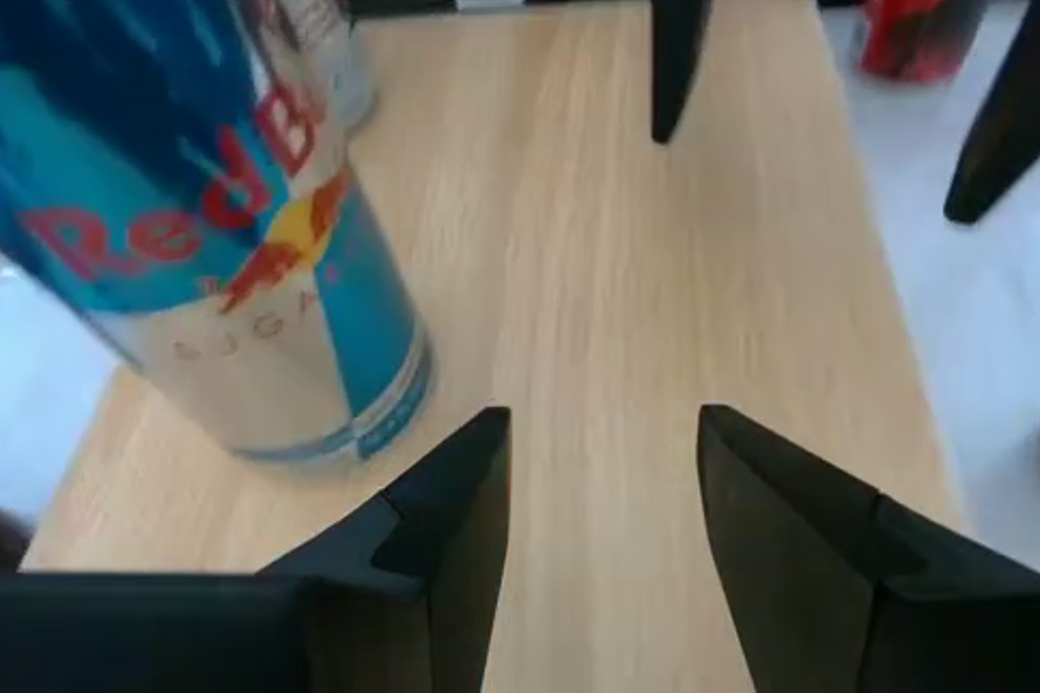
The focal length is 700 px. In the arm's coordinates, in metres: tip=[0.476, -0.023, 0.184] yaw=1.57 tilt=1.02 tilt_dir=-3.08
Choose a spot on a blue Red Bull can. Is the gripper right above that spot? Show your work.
Blue Red Bull can: at (209, 242)
Spot straight below the gripper: (605, 512)
Offset right in the image ≈ -0.052 m
Offset up in the image ≈ 0.014 m
Image right, in the arm's axes = (cos(yaw), sin(yaw)) = (cos(1.57), sin(1.57)) = (0.001, 1.000)
Image up, in the arm's axes = (-sin(yaw), cos(yaw)) = (-1.000, 0.001)
Move = offset right × image right + offset up × image up = -0.052 × (0.001, 1.000) + 0.014 × (-1.000, 0.001) = (-0.014, -0.052) m
Target = tip + move = (0.476, -0.023) + (-0.014, -0.052) = (0.462, -0.075) m
Length of the move = √((-0.014)² + (-0.052)²) = 0.054 m
Lined up (within 0.02 m)? 0.054 ≥ 0.02, so no
